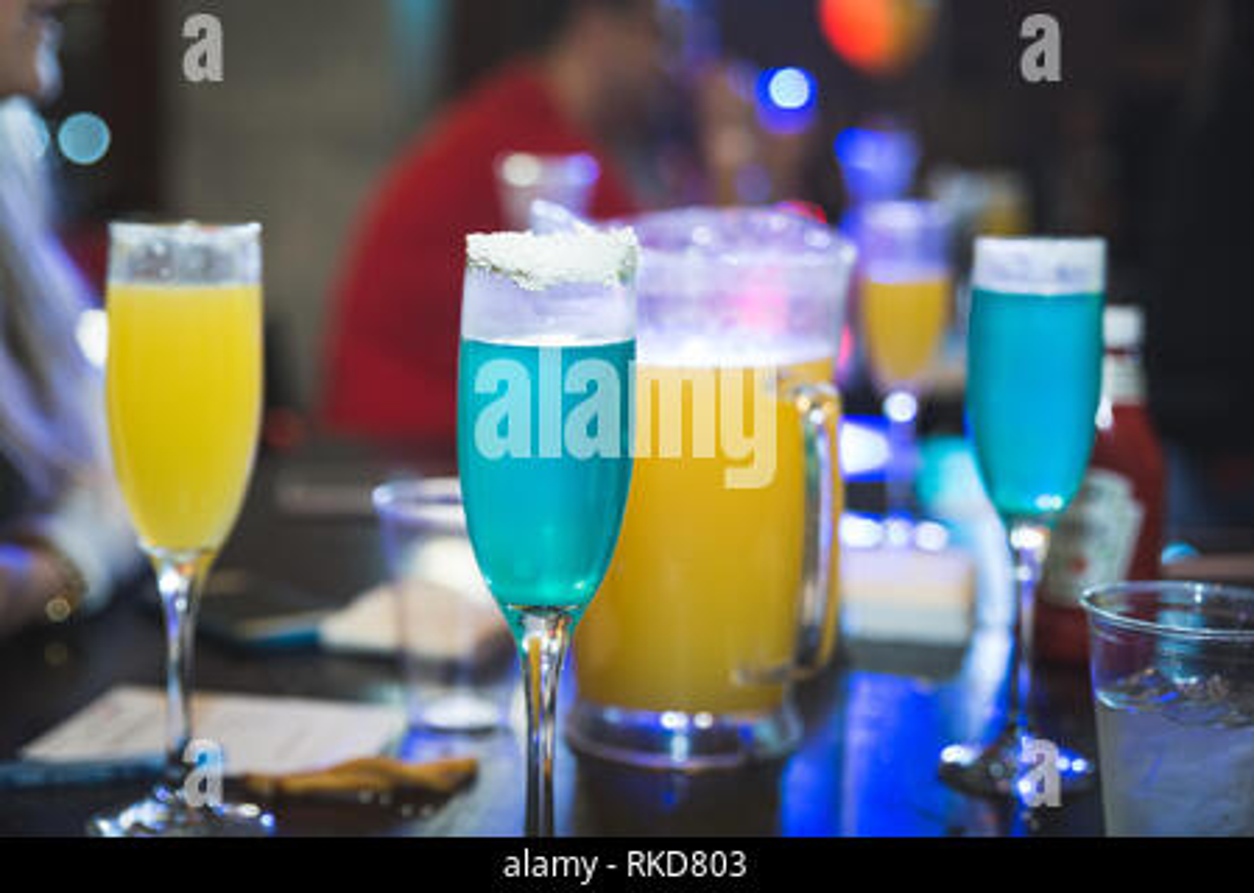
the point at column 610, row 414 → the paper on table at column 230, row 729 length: 26.1 cm.
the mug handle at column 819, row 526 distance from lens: 90.2 cm.
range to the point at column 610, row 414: 80.0 cm.
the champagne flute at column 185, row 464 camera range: 91.1 cm.
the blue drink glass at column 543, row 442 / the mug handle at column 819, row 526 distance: 15.6 cm.
